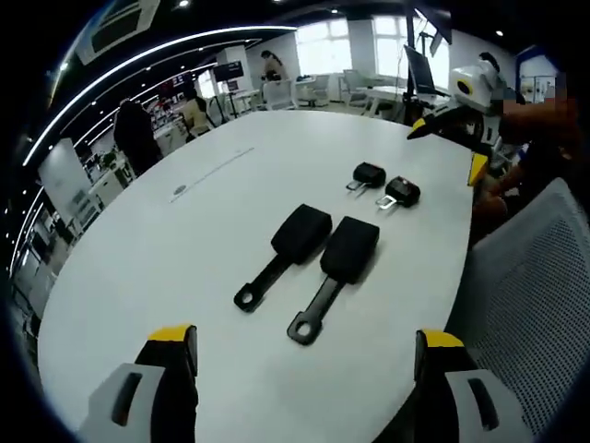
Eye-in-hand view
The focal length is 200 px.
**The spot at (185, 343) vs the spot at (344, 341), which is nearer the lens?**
That's the spot at (185, 343).

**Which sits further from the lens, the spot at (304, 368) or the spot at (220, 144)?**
That's the spot at (220, 144).

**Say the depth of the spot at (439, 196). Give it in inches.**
It's roughly 11.8in from the lens.

